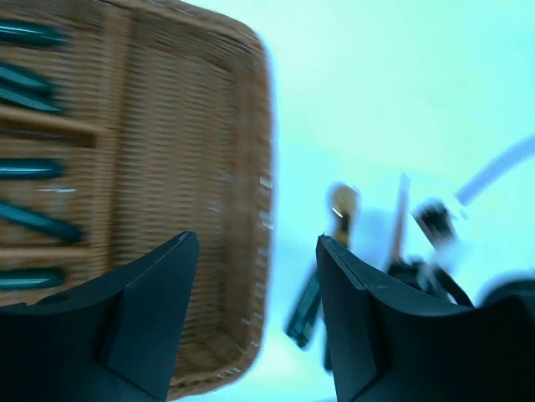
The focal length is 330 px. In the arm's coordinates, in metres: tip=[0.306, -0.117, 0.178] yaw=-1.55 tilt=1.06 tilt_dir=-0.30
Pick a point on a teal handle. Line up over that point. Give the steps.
Teal handle: at (15, 31)
Where the gripper would land: (172, 236)
Error right in the picture ≈ -0.119 m
Error up in the picture ≈ 0.144 m
Picture right, in the arm's axes = (cos(yaw), sin(yaw)) = (cos(-1.55), sin(-1.55)) = (0.021, -1.000)
Picture up, in the arm's axes = (-sin(yaw), cos(yaw)) = (1.000, 0.021)
Move = error right * picture right + error up * picture up = -0.119 * (0.021, -1.000) + 0.144 * (1.000, 0.021) = (0.142, 0.122) m
New position = tip + move = (0.306, -0.117) + (0.142, 0.122) = (0.448, 0.005) m
Distance to move = sqrt(0.142^2 + 0.122^2) = 0.187 m
Already lined up (within 0.02 m)? 0.187 >= 0.02, so no
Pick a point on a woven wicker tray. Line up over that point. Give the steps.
Woven wicker tray: at (162, 138)
Where the gripper would land: (172, 236)
Error right in the picture ≈ -0.013 m
Error up in the picture ≈ 0.085 m
Picture right, in the arm's axes = (cos(yaw), sin(yaw)) = (cos(-1.55), sin(-1.55)) = (0.021, -1.000)
Picture up, in the arm's axes = (-sin(yaw), cos(yaw)) = (1.000, 0.021)
Move = error right * picture right + error up * picture up = -0.013 * (0.021, -1.000) + 0.085 * (1.000, 0.021) = (0.085, 0.015) m
New position = tip + move = (0.306, -0.117) + (0.085, 0.015) = (0.391, -0.102) m
Distance to move = sqrt(0.085^2 + 0.015^2) = 0.086 m
Already lined up (within 0.02 m)? 0.086 >= 0.02, so no
